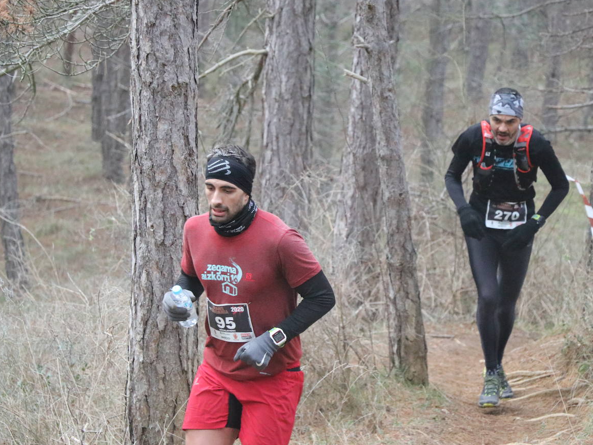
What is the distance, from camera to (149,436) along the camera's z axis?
7.24 meters

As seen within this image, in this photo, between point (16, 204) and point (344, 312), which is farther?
point (16, 204)

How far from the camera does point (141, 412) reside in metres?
7.21

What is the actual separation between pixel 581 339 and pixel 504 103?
8.83 feet

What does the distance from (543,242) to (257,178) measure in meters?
3.96

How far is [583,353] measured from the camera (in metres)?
11.3

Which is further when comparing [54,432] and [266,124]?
[266,124]

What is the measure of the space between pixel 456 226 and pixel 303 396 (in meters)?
8.87

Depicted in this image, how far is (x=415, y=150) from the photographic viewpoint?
59.5ft

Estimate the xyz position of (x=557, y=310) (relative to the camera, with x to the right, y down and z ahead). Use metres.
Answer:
(3.19, 1.07, 16.62)

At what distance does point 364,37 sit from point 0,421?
4027mm

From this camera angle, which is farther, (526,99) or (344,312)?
(526,99)

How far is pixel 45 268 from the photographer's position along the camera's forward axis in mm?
26659

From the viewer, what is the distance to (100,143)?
49773 millimetres

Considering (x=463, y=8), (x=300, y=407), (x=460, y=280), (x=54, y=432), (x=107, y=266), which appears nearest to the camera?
(x=54, y=432)

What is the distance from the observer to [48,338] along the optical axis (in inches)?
458

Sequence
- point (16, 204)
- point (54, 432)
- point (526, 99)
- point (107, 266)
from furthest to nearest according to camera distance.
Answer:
1. point (526, 99)
2. point (16, 204)
3. point (107, 266)
4. point (54, 432)

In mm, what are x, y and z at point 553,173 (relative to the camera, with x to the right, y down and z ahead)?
(1862, -359, 9886)

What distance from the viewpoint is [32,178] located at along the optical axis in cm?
4225

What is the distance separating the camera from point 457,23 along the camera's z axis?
96.5 feet

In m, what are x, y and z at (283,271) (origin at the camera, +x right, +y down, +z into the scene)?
(-0.06, 0.22, 6.10)

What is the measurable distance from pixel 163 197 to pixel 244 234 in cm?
105

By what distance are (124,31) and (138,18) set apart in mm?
6894
